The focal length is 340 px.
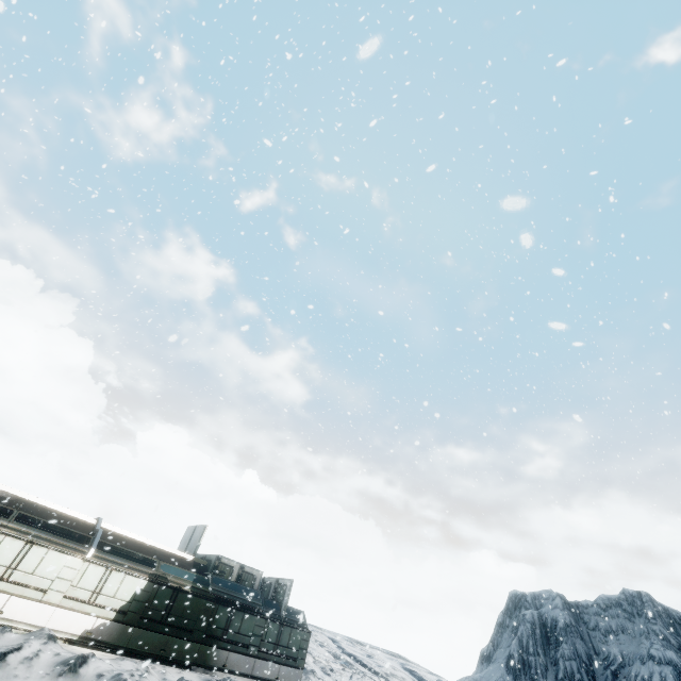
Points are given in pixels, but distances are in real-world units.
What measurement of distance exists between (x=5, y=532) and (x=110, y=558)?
4569 mm

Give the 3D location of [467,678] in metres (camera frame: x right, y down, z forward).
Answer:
(10.56, 28.04, 28.27)

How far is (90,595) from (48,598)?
5.21ft

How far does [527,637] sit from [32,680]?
32.0 metres

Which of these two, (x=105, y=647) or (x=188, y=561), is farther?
(x=188, y=561)

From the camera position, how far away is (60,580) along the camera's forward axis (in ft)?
49.9

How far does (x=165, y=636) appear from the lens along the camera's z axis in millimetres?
16906

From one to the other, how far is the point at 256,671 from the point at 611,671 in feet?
78.5

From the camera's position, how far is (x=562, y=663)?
2455 centimetres

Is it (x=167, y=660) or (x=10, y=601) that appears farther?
(x=167, y=660)

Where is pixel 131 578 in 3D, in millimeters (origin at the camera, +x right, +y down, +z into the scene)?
(-10362, 11786, 16875)

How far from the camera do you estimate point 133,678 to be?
40.1ft

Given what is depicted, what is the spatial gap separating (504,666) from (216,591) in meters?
23.8

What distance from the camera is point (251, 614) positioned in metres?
19.9

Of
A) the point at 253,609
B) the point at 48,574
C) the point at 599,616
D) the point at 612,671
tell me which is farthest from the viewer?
the point at 599,616

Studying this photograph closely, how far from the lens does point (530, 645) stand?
26.4 meters

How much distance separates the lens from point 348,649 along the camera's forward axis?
41750mm

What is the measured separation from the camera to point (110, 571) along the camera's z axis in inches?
647

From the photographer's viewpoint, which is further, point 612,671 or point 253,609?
point 612,671

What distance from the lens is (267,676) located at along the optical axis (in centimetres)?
1927

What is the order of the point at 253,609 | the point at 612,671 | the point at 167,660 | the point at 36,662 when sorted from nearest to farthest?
the point at 36,662, the point at 167,660, the point at 253,609, the point at 612,671

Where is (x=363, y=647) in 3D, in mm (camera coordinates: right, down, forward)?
(3322, 44571, 49438)

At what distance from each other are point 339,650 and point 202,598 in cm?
3136
